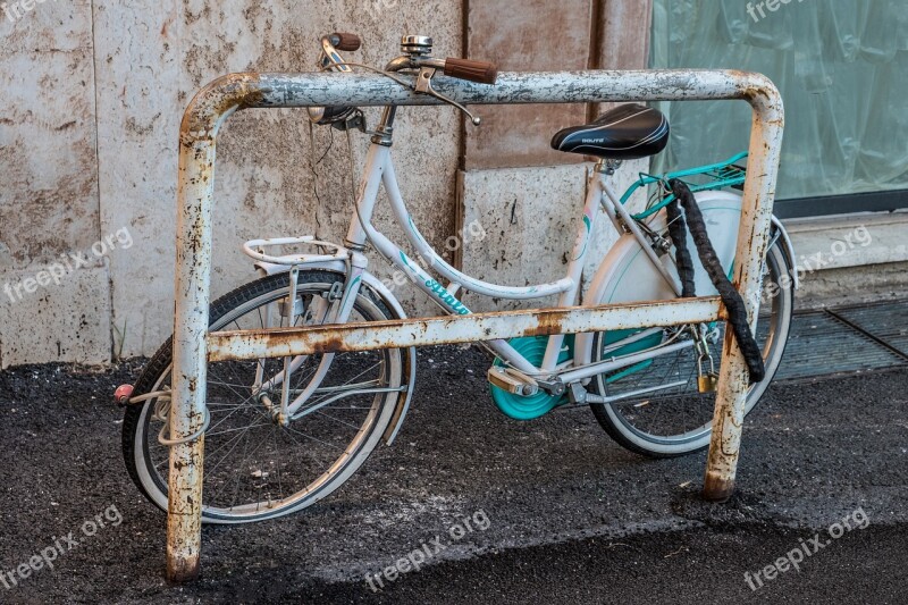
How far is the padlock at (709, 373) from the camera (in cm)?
402.0
